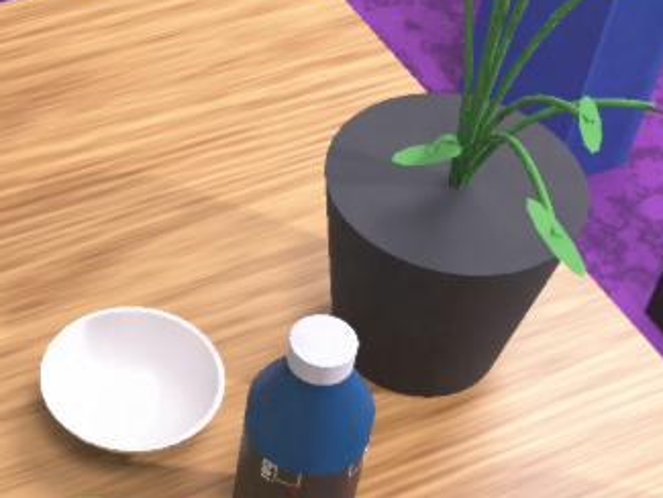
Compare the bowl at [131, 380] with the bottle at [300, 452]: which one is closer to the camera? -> the bottle
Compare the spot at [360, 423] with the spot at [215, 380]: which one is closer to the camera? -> the spot at [360, 423]
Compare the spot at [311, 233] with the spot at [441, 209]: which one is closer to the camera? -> the spot at [441, 209]
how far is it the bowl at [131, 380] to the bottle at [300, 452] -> approximately 0.175 meters
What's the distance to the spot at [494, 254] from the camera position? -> approximately 0.763 meters
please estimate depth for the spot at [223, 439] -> approximately 0.813 meters
